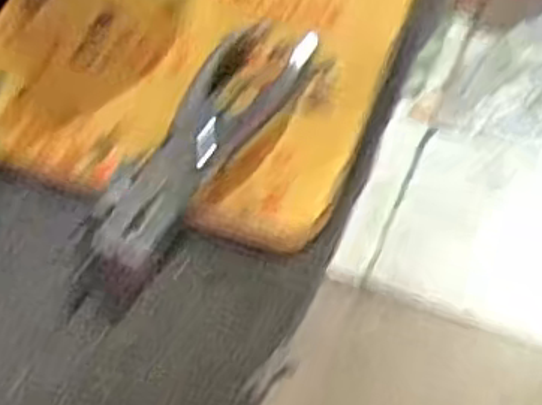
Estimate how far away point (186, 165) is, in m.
0.46
